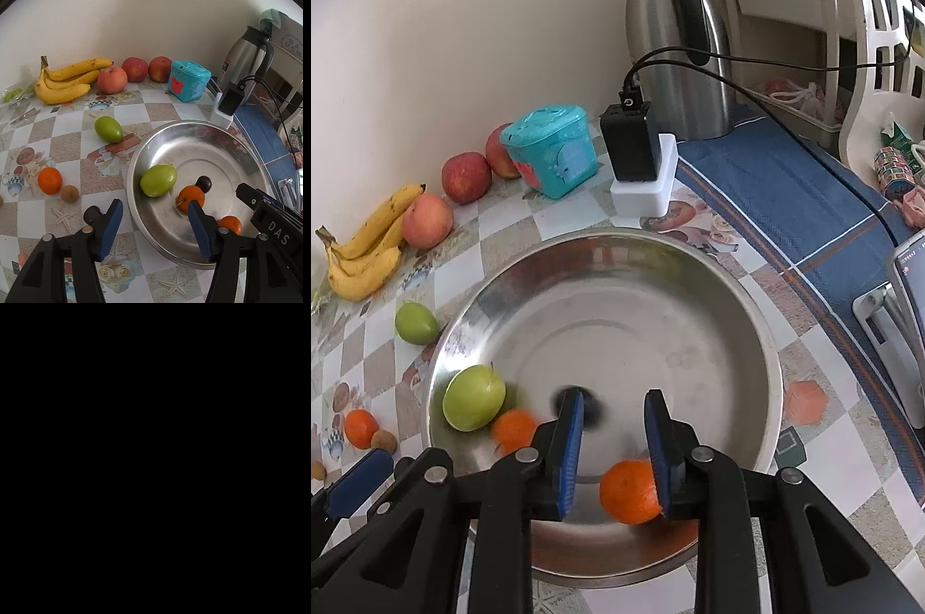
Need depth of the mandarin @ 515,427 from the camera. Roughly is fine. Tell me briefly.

About 158 mm.

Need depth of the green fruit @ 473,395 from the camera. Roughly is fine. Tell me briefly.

About 171 mm.

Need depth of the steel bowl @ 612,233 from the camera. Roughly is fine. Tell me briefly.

About 219 mm.

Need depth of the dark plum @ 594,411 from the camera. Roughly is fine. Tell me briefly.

About 186 mm.

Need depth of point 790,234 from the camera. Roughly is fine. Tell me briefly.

About 225 mm.

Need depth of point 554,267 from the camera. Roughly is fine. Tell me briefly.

About 234 mm.

